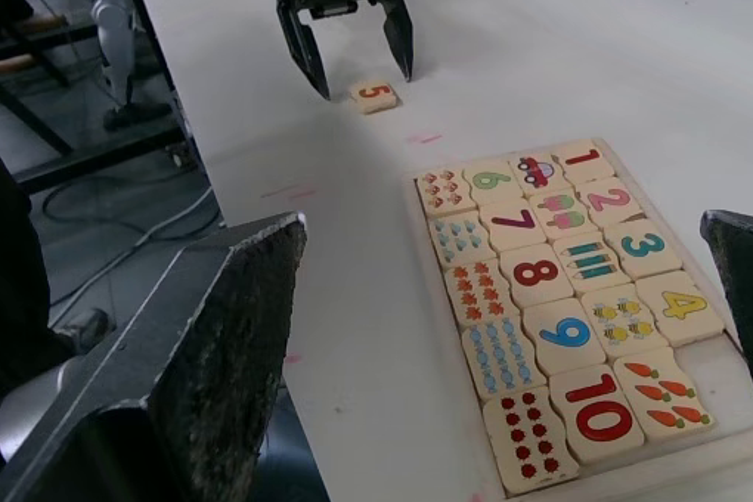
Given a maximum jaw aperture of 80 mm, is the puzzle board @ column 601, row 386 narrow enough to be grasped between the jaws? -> No.
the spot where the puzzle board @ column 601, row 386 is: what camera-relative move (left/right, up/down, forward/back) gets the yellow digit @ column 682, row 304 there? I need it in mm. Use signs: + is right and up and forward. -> [-44, -27, -28]
